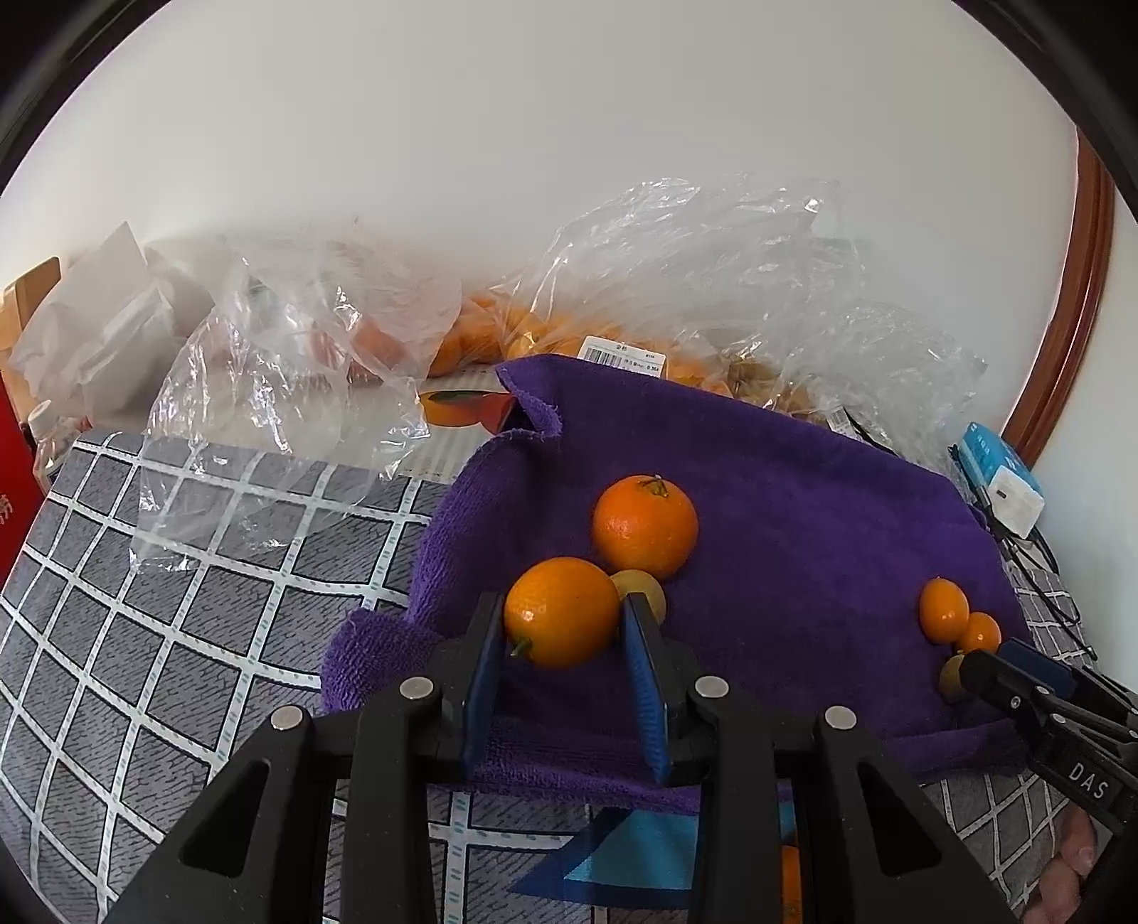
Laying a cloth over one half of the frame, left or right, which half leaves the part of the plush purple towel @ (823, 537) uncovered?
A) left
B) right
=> A
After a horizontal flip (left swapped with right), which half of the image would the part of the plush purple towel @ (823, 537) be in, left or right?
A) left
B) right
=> A
